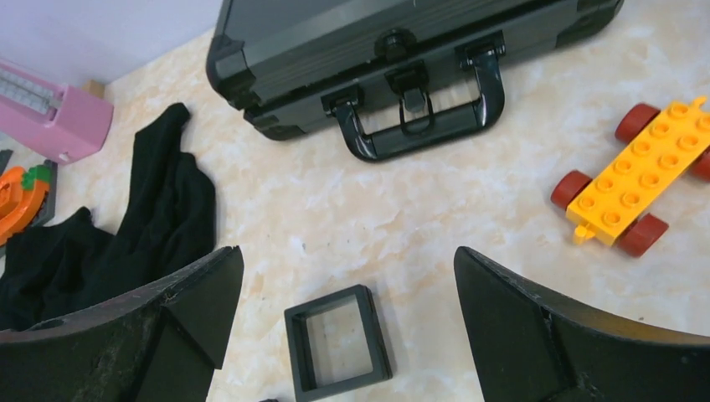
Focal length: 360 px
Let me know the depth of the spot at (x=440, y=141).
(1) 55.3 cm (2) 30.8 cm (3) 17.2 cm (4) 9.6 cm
2

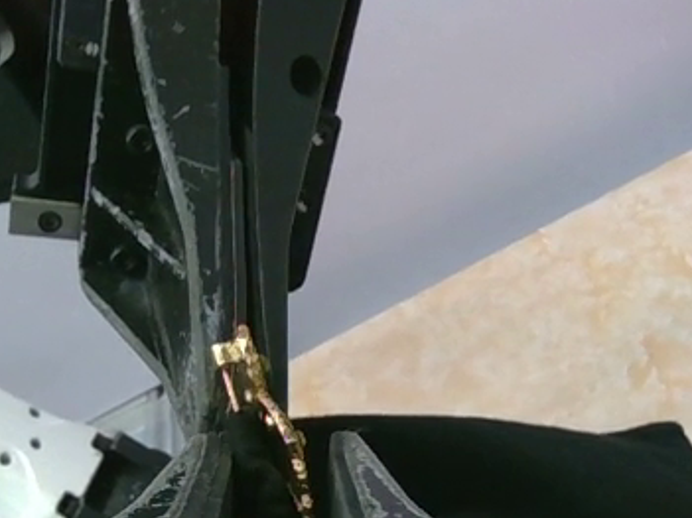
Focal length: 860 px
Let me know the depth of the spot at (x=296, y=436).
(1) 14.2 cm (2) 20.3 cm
1

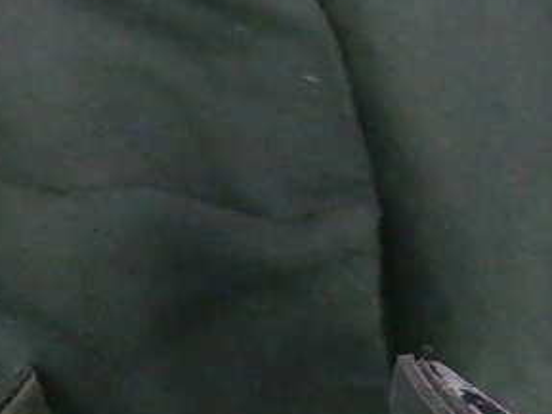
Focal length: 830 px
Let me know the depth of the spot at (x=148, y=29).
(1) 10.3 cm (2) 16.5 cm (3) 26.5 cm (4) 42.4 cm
2

